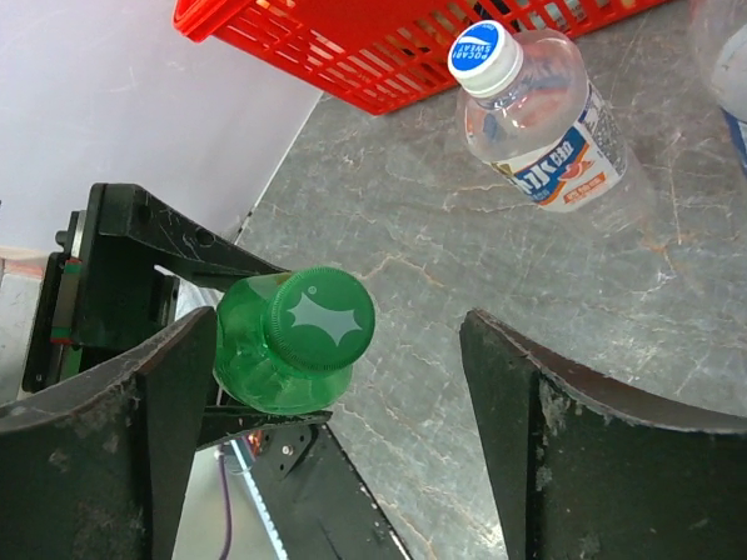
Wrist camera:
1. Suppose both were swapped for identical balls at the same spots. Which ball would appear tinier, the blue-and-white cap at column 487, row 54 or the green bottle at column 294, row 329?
the blue-and-white cap
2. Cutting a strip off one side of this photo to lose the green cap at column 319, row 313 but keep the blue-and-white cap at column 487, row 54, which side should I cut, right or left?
left
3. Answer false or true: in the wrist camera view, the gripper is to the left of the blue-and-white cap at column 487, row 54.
true
